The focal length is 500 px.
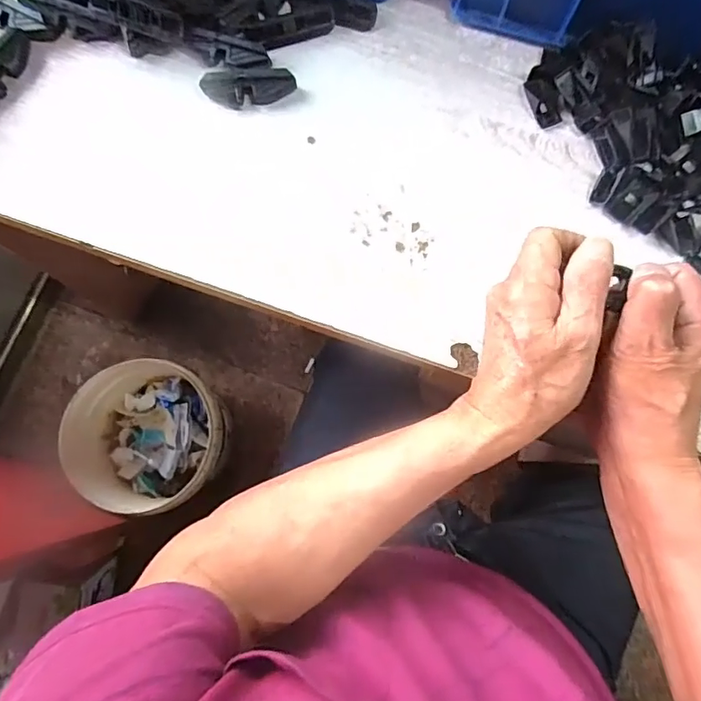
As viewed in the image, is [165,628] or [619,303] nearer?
[165,628]

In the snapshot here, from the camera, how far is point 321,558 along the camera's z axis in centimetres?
30.3

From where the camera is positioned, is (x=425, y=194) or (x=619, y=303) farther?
(x=425, y=194)

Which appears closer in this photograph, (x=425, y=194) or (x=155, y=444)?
(x=425, y=194)

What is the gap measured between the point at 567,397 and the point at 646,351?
49mm

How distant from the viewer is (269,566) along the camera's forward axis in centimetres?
29.7

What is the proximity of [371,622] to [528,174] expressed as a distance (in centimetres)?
34.3

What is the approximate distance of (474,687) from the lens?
10.65 inches

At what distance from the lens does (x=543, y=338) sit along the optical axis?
0.276 meters

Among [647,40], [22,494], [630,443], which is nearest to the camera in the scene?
[630,443]

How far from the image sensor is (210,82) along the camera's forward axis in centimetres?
38.9

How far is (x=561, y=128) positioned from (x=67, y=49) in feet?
1.340

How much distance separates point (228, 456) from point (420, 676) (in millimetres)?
884

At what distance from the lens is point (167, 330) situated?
1126 millimetres

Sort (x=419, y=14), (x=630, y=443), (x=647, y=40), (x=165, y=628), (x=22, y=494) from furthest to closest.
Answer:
(x=22, y=494), (x=419, y=14), (x=647, y=40), (x=630, y=443), (x=165, y=628)

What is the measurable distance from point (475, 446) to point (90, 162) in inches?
14.36

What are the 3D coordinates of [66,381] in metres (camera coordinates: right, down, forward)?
(-0.656, 0.071, 1.153)

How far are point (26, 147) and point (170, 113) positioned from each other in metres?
0.117

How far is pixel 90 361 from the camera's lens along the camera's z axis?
1142 millimetres

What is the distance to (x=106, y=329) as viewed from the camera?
44.65 inches

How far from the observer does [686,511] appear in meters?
0.269

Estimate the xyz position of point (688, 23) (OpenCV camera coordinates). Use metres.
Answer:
(0.240, -0.232, 0.354)

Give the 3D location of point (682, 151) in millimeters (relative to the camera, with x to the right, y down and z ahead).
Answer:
(264, -158, 396)
